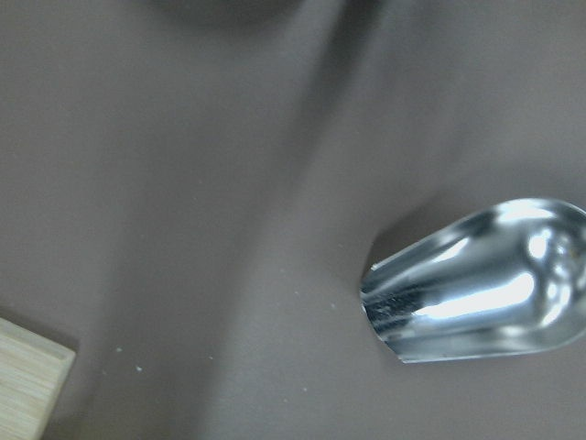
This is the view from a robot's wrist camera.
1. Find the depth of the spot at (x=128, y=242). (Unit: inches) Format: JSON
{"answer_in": 11.5}
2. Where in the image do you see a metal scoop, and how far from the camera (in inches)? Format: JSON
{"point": [476, 293], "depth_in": 10.8}
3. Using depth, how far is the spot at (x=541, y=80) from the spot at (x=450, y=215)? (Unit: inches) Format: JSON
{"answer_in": 4.2}
